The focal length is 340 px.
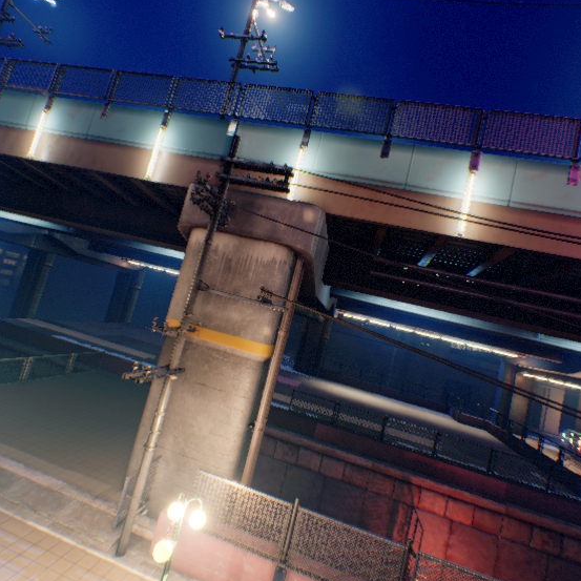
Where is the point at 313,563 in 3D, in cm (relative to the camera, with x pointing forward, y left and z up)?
(693, -46, -548)

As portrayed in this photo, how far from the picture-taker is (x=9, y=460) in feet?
30.6

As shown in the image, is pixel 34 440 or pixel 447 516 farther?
pixel 447 516

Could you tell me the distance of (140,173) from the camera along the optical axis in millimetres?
11440

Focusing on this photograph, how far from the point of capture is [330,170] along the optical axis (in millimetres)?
10305

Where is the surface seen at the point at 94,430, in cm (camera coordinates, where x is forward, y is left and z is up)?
(1248, 729, -515)

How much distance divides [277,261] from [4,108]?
12.9 m

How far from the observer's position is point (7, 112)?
12.7m

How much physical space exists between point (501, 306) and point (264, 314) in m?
8.84

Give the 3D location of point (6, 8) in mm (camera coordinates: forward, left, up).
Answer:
(14344, 12588, 12508)

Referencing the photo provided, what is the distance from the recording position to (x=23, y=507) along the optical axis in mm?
8053

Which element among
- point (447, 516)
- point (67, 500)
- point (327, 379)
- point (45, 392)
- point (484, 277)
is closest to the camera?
point (67, 500)

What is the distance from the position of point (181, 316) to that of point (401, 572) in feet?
25.3

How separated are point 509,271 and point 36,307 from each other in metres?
56.9

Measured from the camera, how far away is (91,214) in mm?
15584

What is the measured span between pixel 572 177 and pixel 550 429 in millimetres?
48428

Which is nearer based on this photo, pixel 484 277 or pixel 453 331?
pixel 484 277

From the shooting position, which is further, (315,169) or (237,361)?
(315,169)

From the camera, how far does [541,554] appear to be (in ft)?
50.6

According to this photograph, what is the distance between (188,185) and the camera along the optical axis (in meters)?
11.1

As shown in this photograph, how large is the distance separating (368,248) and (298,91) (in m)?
6.09

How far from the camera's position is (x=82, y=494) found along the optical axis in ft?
28.8

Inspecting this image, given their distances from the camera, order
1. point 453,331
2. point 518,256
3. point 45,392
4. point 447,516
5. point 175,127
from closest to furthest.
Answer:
point 518,256 < point 175,127 < point 45,392 < point 447,516 < point 453,331
